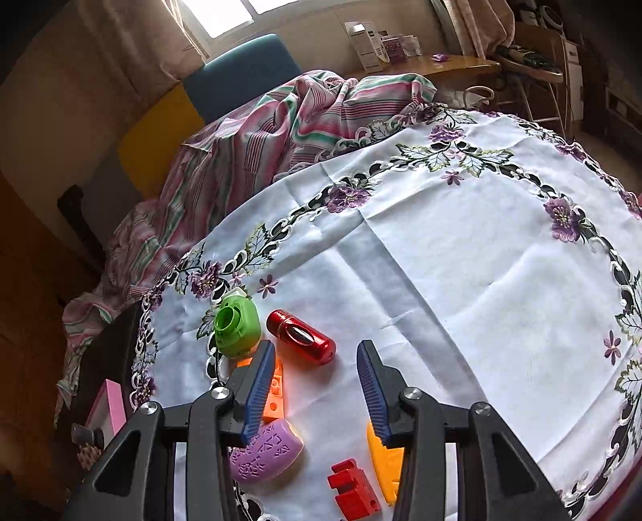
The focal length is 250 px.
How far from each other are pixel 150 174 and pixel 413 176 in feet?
2.89

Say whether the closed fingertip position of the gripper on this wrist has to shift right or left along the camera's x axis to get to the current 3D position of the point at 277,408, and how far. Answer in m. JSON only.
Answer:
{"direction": "left", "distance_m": 0.032}

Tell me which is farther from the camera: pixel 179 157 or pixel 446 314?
pixel 179 157

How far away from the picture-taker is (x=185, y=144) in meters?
0.58

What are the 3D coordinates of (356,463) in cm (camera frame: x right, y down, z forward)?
(3.0, 13.2, 14.0)

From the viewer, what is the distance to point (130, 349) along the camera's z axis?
13.53 inches

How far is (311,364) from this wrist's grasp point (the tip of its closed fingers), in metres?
0.08

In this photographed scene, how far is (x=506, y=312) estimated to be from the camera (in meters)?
0.15

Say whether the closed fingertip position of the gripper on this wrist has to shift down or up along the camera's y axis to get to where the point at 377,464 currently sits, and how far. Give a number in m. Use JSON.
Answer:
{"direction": "down", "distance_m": 0.076}

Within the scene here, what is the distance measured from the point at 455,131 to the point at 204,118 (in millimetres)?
749

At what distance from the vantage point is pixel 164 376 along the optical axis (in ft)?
0.88

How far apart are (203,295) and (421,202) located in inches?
12.02

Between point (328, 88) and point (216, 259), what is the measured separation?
41.6 centimetres

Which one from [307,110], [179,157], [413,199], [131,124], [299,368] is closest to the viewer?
[299,368]

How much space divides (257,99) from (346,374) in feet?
2.65

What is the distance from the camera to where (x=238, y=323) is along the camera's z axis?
22.2cm

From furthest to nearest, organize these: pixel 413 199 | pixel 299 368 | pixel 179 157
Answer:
pixel 179 157, pixel 413 199, pixel 299 368

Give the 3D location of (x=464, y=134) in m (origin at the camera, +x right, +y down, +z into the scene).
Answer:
(0.234, -0.229, 0.285)

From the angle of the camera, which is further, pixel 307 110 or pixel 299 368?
pixel 307 110

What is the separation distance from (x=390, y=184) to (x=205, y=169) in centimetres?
42.9

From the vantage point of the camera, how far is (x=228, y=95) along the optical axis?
0.61m

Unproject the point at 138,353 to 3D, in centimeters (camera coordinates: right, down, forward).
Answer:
(-29.4, 12.1, 31.9)

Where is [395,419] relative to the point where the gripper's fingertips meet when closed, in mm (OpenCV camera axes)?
(24, 8, -63)

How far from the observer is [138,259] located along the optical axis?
55.4 centimetres

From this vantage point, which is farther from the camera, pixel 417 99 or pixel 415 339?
pixel 417 99

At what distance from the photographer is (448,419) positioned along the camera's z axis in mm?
65

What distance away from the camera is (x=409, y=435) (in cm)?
6.1
